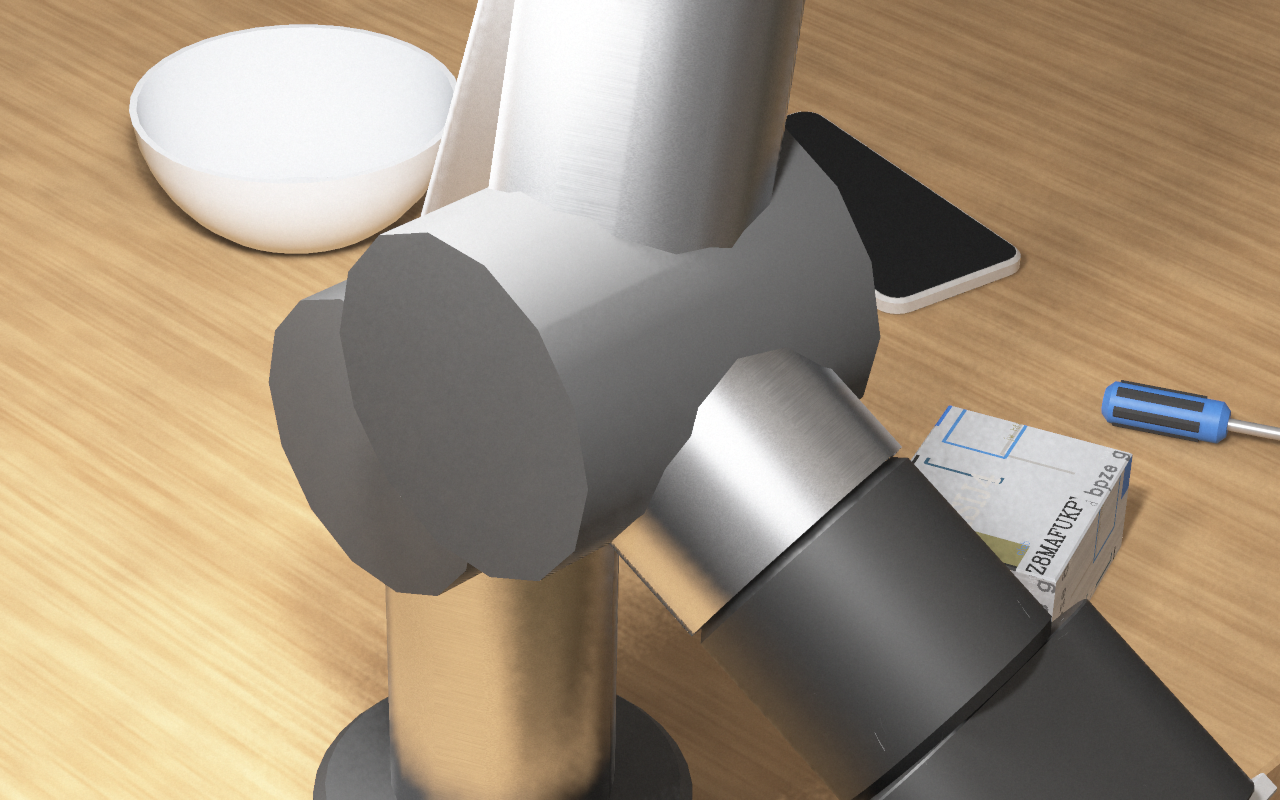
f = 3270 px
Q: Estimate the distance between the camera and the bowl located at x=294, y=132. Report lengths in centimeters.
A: 143cm
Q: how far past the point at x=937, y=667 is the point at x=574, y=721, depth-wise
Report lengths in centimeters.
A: 21cm
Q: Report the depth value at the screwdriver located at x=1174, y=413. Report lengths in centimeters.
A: 126cm
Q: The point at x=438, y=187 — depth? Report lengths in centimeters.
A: 89cm
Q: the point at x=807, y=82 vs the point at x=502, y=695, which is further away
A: the point at x=807, y=82
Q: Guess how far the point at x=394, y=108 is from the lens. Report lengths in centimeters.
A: 142cm
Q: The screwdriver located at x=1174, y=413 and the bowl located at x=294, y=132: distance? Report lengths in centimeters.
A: 41cm
